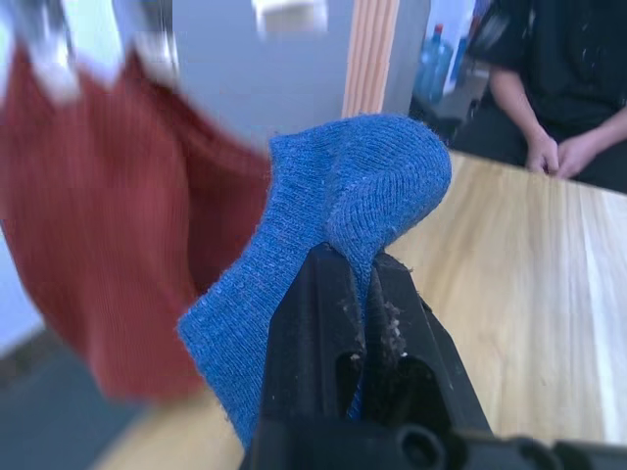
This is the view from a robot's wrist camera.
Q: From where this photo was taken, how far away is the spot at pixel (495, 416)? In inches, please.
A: 10.1 inches
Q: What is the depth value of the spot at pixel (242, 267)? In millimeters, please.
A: 104 millimeters
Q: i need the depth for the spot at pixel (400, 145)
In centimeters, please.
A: 10.3 centimeters
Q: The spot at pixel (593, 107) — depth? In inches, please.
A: 34.1 inches
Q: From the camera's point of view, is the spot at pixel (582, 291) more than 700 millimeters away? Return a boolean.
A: false
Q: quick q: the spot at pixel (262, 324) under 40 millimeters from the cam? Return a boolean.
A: false
